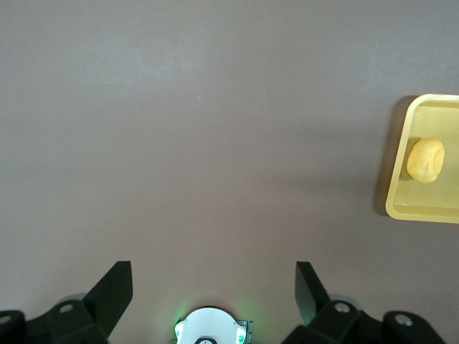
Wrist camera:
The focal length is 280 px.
**Question:** What is the real-world size of the potato at its longest?
**Answer:** 8.9 cm

**Question:** How far is the potato from where the picture was taken?
**Answer:** 54.1 cm

